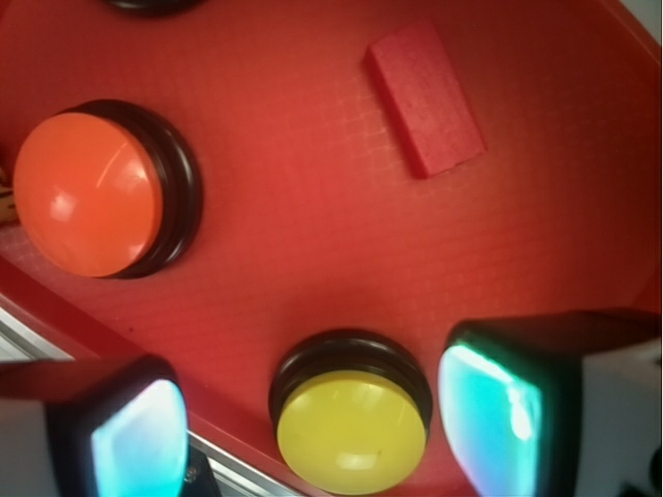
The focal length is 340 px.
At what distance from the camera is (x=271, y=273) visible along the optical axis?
0.176 m

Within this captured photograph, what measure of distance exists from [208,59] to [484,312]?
0.603ft

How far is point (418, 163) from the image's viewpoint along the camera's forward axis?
150 millimetres

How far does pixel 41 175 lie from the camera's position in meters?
0.136

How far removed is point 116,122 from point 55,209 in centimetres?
4.6

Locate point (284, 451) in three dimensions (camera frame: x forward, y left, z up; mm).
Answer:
(162, 15, -96)

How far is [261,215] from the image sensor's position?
0.170m

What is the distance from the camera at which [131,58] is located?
0.156 m

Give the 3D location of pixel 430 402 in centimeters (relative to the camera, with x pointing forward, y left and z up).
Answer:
(17.6, -6.1, -7.8)

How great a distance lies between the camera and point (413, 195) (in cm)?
16.4

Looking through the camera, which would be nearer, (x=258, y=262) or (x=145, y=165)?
(x=145, y=165)

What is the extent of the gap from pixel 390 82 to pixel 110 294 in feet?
0.584

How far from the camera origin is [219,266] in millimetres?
177

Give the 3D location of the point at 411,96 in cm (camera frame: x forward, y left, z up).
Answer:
(14.1, -4.1, 6.6)

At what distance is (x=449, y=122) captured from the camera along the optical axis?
143 millimetres

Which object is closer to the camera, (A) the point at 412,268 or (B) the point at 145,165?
(B) the point at 145,165

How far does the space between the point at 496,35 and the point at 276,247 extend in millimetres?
143

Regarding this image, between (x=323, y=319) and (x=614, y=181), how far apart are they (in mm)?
162

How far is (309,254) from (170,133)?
8.6 cm

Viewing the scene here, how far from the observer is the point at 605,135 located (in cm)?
15.2
